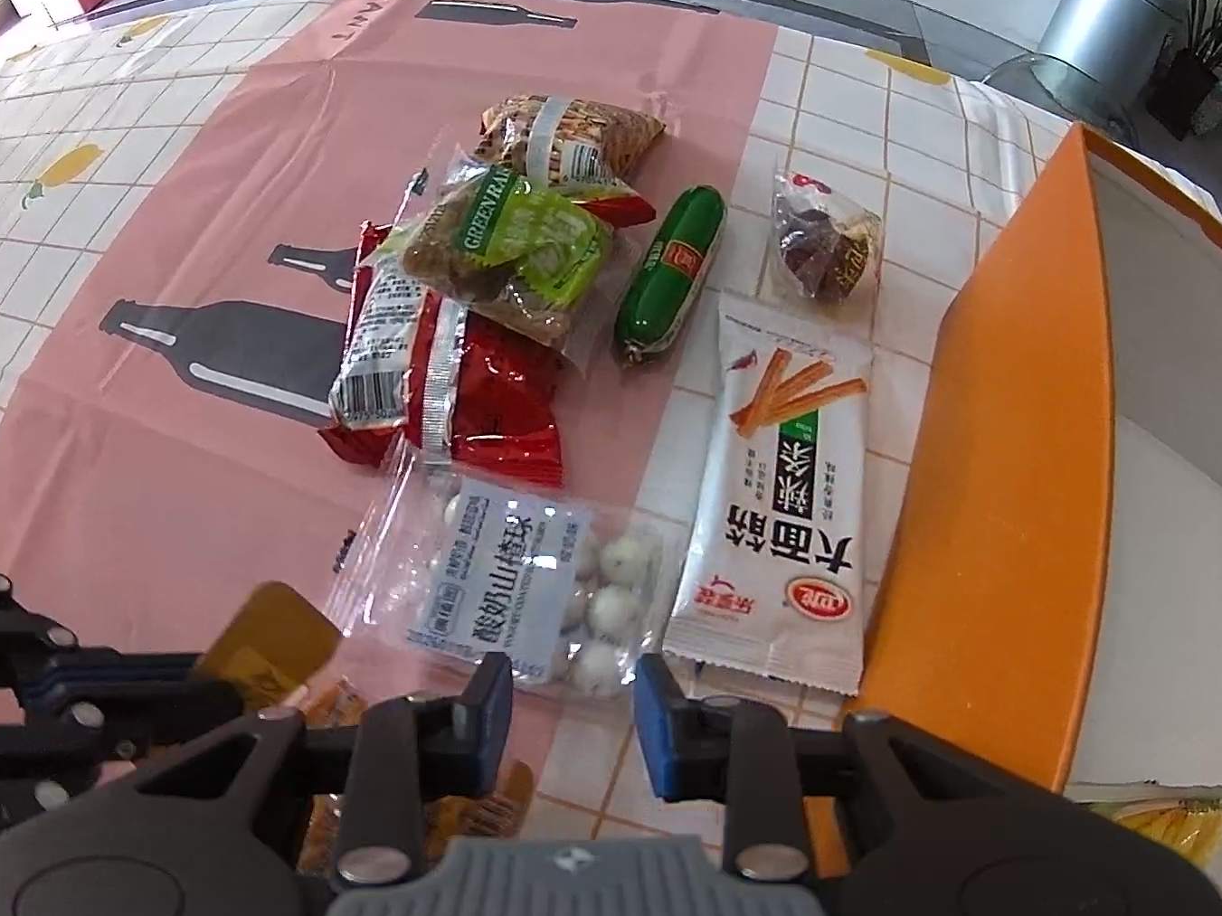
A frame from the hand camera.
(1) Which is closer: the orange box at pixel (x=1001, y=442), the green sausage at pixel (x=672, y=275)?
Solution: the orange box
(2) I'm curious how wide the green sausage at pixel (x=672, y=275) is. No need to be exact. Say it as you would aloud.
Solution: one inch
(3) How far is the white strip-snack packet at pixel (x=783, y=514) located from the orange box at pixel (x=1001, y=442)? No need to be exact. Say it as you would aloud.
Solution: three inches
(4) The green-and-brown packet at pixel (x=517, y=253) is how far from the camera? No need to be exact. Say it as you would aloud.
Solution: eight inches
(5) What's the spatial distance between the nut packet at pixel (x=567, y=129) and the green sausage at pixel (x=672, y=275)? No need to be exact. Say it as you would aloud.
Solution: three inches
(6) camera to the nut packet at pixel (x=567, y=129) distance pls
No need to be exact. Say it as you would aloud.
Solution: nine inches
